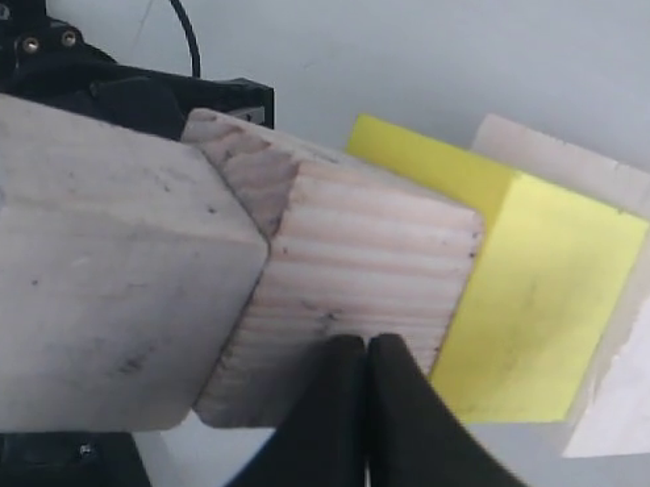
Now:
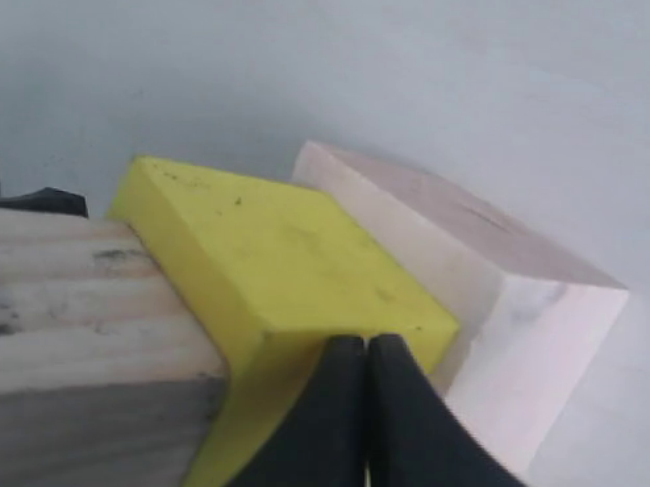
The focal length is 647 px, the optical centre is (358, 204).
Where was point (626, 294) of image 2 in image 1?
out of view
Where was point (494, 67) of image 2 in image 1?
out of view
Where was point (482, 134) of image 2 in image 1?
out of view
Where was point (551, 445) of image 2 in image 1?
out of view
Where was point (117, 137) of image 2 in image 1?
[286, 100]
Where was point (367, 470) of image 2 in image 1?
on the gripper
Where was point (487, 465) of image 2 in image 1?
on the gripper
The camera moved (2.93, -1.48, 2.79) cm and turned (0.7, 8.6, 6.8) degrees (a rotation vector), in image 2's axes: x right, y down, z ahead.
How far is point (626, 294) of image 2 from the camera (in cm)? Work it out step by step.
In image 1: out of view, so can't triangulate
Depth by eye ~ 20.8 cm
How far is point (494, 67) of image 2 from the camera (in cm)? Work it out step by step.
In image 1: out of view, so can't triangulate
Depth by eye ~ 25.2 cm
